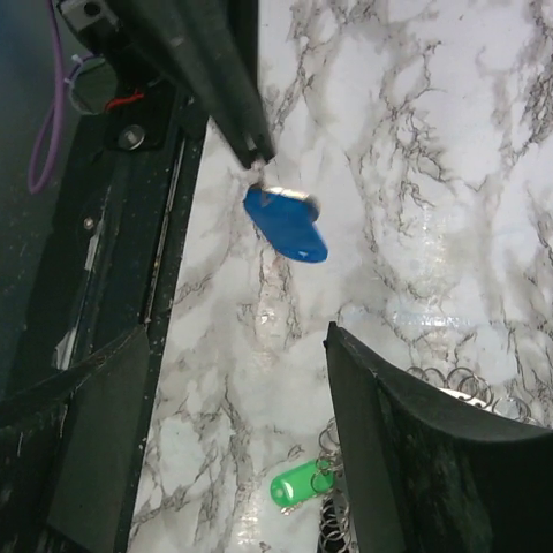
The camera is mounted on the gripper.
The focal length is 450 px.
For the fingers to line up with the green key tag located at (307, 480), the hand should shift 0.043 metres to the right.
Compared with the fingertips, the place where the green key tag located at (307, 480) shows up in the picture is lower.
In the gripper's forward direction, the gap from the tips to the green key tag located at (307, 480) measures 0.016 metres.
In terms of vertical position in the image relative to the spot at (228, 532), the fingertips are further up.
